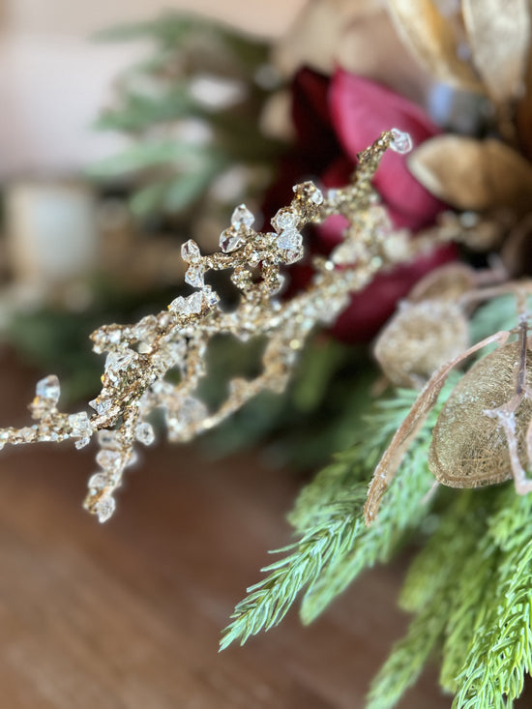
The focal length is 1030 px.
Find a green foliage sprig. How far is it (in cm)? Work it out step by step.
Location: (339, 527)
Endpoints: (224, 647), (433, 415)
Apparent span = √((433 - 224)² + (647 - 415)²) = 312 px
Physical span ≈ 9.5 cm
Depth = focal length · physical span / apparent span = 1030 · 9.5 / 312 = 31.4 cm
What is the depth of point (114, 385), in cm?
28.3
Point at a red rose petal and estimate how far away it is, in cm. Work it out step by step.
Location: (368, 124)
Endpoints: (340, 70), (429, 222)
Apparent span = √((429 - 340)² + (222 - 70)²) = 176 px
Physical span ≈ 6.2 cm
Depth = focal length · physical span / apparent span = 1030 · 6.2 / 176 = 36.3 cm
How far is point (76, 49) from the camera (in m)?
0.994
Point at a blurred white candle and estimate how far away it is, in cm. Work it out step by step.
Location: (50, 232)
Endpoints: (46, 182), (53, 287)
Apparent span = √((53 - 46)² + (287 - 182)²) = 105 px
Physical span ≈ 7.4 cm
Depth = focal length · physical span / apparent span = 1030 · 7.4 / 105 = 72.6 cm
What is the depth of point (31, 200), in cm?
70.6
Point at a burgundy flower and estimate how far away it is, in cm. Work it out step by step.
Location: (333, 165)
Endpoints: (337, 71), (387, 318)
Apparent span = √((387 - 337)² + (318 - 71)²) = 252 px
Physical span ≈ 9.4 cm
Depth = focal length · physical span / apparent span = 1030 · 9.4 / 252 = 38.4 cm
